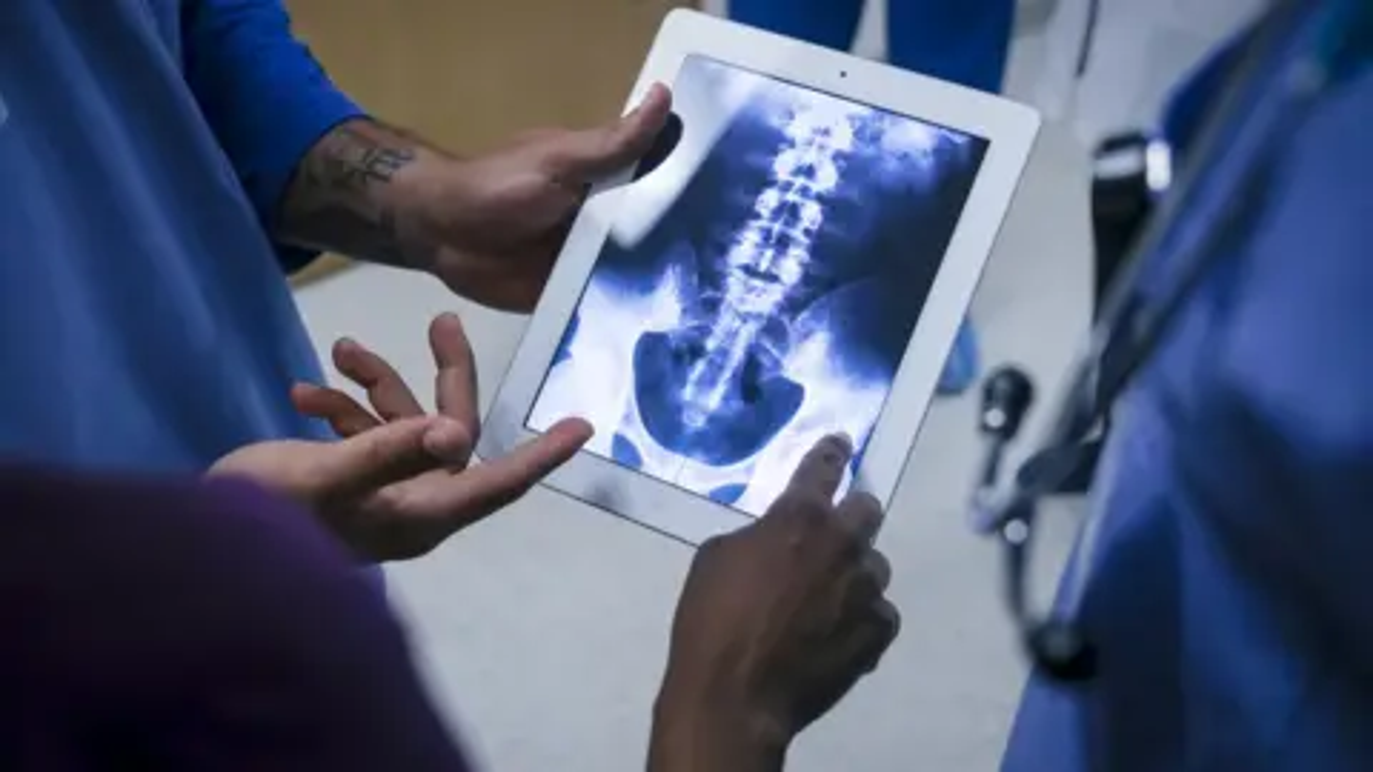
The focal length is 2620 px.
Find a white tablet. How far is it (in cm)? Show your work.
Position in the image: (765, 275)
Edges: (570, 493), (936, 81)
Apparent span = √((936 − 570)² + (493 − 81)²) = 551 px
Real span ≈ 27.3 cm
Depth = focal length × real span ÷ apparent span = 2620 × 27.3 ÷ 551 = 129.8 cm
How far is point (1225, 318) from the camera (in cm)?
98.0
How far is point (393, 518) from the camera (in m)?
1.188
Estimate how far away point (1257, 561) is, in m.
0.988
